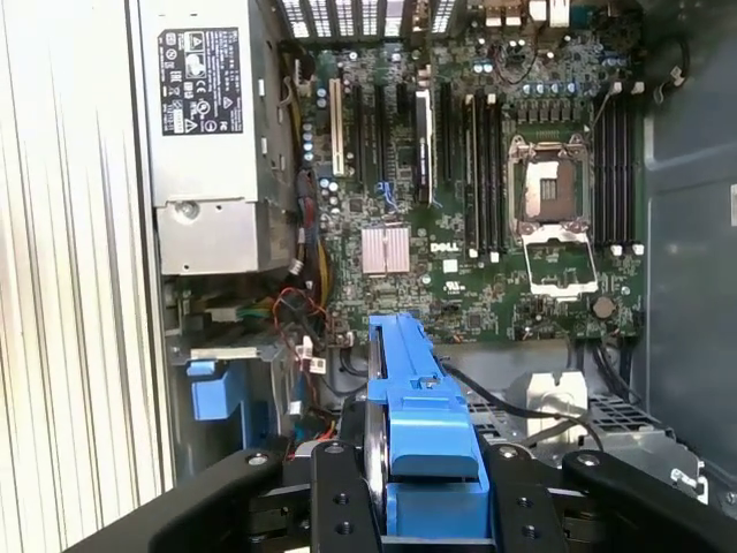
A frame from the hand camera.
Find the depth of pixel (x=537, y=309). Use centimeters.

44.0 cm

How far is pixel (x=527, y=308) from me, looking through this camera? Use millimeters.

437 mm

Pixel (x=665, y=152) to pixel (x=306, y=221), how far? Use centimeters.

32.9 cm

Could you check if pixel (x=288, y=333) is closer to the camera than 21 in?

Yes

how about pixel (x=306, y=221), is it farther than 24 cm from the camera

Yes

